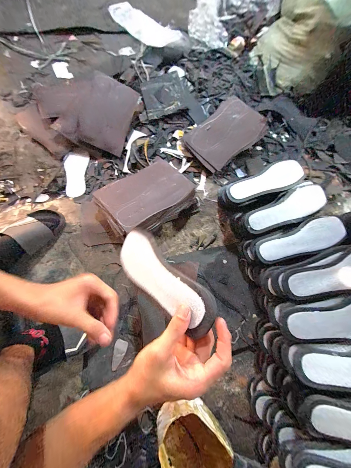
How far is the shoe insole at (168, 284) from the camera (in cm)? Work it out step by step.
Edges: (123, 242), (212, 327)
Physical size ≈ 20.2 cm
Size in the image = √((212 - 123)² + (327 - 242)²) = 123 px
Focal length ≈ 190 px
Depth = focal length × physical size / size in the image = 190 × 20.2 / 123 = 31.2 cm
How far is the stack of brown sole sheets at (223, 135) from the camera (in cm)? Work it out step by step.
Edges: (196, 159), (253, 109)
Physical size ≈ 28.0 cm
Size in the image = √((253 - 196)² + (159 - 109)²) = 76 px
Depth = focal length × physical size / size in the image = 190 × 28.0 / 76 = 70.0 cm
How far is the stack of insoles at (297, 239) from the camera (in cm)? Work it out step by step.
Edges: (246, 258), (350, 222)
Physical size ≈ 32.0 cm
Size in the image = √((350 - 246)² + (258 - 222)²) = 110 px
Depth = focal length × physical size / size in the image = 190 × 32.0 / 110 = 55.3 cm
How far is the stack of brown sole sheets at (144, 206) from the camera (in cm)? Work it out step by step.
Edges: (108, 222), (192, 182)
Physical size ≈ 29.0 cm
Size in the image = √((192 - 108)² + (222 - 182)²) = 93 px
Depth = focal length × physical size / size in the image = 190 × 29.0 / 93 = 59.2 cm
